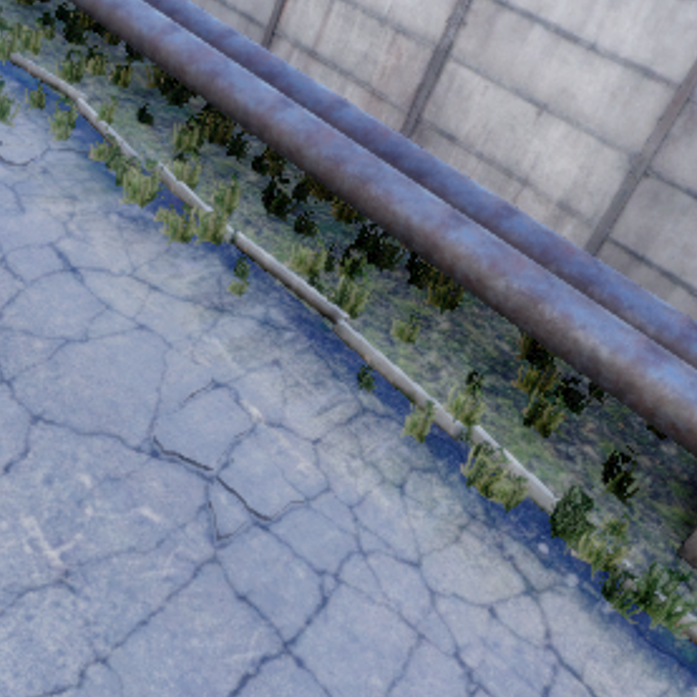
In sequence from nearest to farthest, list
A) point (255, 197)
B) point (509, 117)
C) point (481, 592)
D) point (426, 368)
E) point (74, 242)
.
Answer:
point (481, 592) → point (74, 242) → point (426, 368) → point (255, 197) → point (509, 117)

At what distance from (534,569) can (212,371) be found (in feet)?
9.21

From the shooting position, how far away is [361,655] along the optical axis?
538cm

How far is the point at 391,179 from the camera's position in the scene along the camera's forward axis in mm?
7999

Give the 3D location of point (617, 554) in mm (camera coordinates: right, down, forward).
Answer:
(1949, 1427, 6722)

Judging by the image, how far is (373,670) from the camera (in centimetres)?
535

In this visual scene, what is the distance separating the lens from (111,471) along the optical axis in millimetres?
5593

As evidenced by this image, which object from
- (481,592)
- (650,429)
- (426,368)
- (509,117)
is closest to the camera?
(481,592)

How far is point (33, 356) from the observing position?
607cm

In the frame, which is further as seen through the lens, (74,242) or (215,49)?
(215,49)

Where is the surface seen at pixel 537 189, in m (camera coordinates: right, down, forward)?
(2.34, -2.04, 10.21)

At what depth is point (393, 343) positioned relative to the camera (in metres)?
8.11

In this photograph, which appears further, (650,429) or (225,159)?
(225,159)

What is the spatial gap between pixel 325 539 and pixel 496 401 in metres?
2.73

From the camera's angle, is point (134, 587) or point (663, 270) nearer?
point (134, 587)

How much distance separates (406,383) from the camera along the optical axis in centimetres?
748

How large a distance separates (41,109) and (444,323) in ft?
17.4

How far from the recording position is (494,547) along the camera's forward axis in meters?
6.55

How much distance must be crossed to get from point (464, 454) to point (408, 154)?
3.38m

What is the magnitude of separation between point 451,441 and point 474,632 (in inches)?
69.6

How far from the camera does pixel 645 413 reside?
7145 millimetres

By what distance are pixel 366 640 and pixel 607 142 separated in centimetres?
651

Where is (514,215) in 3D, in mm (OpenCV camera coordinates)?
(1689, -1416, 8415)
